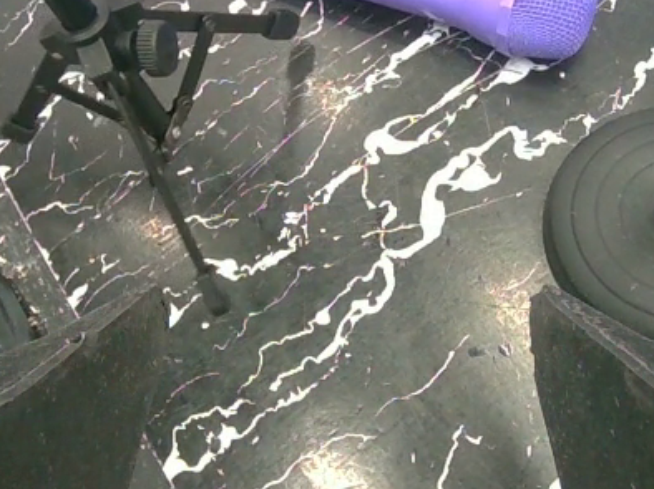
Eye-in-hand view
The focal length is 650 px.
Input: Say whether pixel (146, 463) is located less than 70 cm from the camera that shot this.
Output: yes
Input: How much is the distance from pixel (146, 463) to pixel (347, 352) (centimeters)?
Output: They're about 11.0 cm apart.
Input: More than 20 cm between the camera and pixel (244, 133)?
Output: yes
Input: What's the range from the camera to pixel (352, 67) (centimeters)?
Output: Around 34.5 cm.
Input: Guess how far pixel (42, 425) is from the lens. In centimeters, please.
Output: 9.4 cm from the camera.
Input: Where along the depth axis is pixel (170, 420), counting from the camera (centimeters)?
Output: 31.5 cm, roughly.
